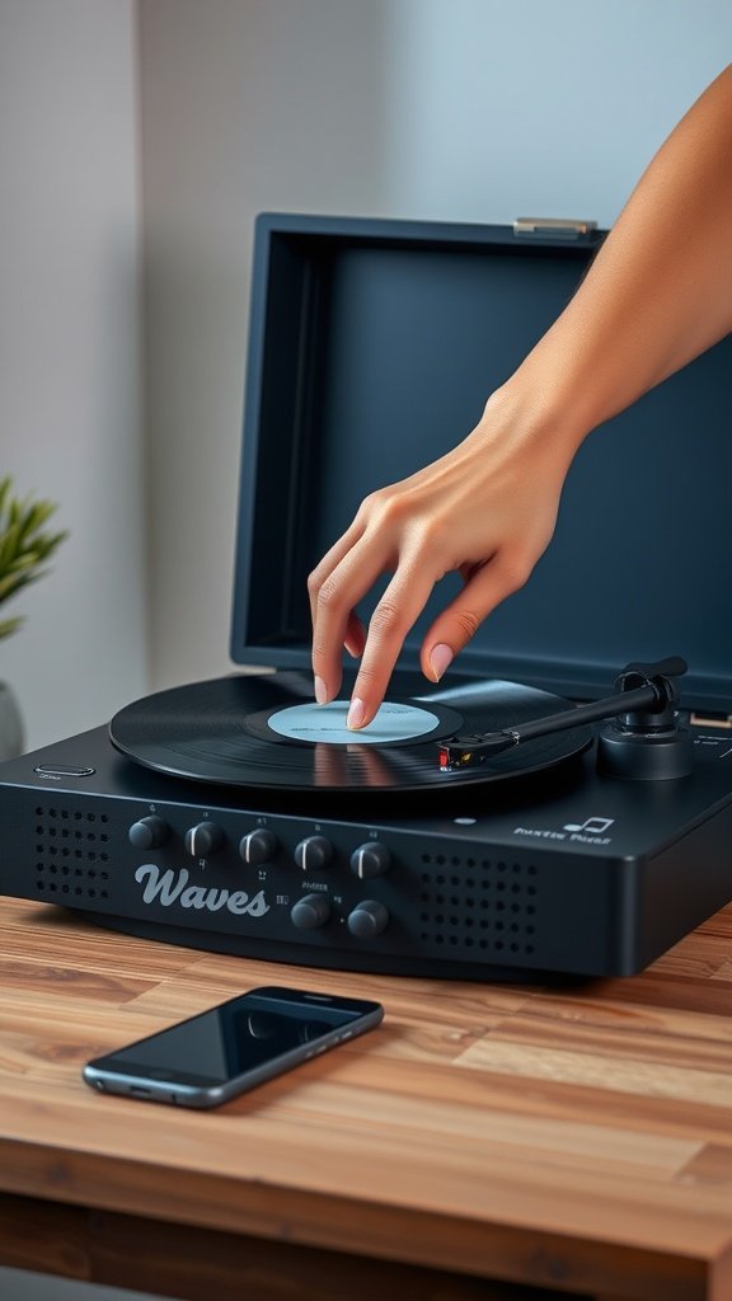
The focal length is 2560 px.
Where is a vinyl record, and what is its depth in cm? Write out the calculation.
Location: (320, 738)
Edge pixels: (109, 734), (590, 734)
Span in pixels = 590 − 109 = 481 px
True span ≈ 28.3 cm
Depth = focal length × true span ÷ span in pixels = 2560 × 28.3 ÷ 481 = 150.6 cm
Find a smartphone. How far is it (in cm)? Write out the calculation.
Location: (230, 1046)
Edge pixels: (90, 1085), (379, 1005)
Span in pixels = √((379 − 90)² + (1085 − 1005)²) = 300 px
True span ≈ 15.1 cm
Depth = focal length × true span ÷ span in pixels = 2560 × 15.1 ÷ 300 = 128.9 cm
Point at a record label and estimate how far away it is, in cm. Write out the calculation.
Location: (343, 736)
Edge pixels: (267, 723), (439, 721)
Span in pixels = √((439 − 267)² + (723 − 721)²) = 172 px
True span ≈ 10.3 cm
Depth = focal length × true span ÷ span in pixels = 2560 × 10.3 ÷ 172 = 153.3 cm
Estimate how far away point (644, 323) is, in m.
1.54
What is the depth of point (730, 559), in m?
1.83
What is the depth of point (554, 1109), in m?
1.24
